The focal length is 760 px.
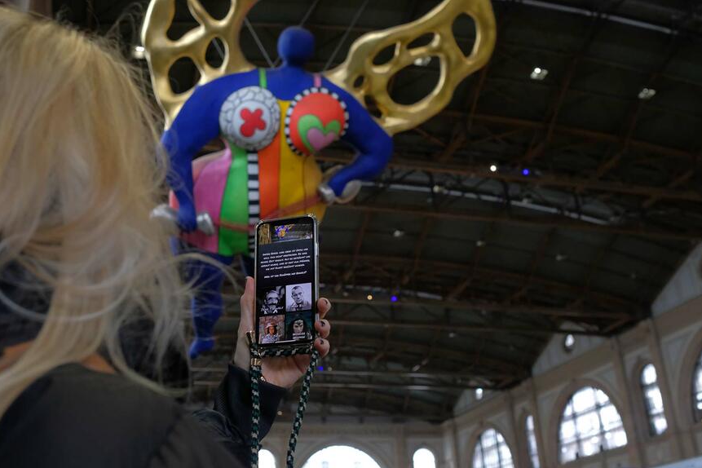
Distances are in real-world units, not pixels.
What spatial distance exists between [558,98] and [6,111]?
16507mm

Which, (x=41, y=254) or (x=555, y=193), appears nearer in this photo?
(x=41, y=254)

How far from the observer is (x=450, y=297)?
79.8ft

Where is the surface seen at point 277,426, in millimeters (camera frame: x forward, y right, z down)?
(34785, -3364, 8802)

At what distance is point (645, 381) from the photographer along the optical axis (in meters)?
24.7

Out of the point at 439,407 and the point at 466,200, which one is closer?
the point at 466,200

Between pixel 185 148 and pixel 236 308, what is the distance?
20.7m

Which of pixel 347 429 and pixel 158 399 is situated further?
pixel 347 429

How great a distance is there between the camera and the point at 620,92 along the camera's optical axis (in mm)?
16639

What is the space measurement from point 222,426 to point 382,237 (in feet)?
69.5

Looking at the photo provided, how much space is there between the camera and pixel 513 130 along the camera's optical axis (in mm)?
17348

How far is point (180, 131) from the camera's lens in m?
4.52

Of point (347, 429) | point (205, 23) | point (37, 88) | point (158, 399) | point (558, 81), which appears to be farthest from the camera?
point (347, 429)

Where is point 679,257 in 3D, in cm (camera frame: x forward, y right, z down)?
(2312, 995, 70)

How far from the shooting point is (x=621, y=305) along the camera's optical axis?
24722 mm

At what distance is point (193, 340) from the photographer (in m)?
4.85

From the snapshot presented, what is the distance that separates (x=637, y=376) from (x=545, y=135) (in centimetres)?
1131

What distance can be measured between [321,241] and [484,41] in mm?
17141

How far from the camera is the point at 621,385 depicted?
984 inches

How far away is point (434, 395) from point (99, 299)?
37645 millimetres

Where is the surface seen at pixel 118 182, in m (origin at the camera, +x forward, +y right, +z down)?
(0.79, -0.24, -0.05)

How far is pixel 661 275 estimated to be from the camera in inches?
935

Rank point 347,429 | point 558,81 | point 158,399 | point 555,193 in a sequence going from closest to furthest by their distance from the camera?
point 158,399 < point 558,81 < point 555,193 < point 347,429
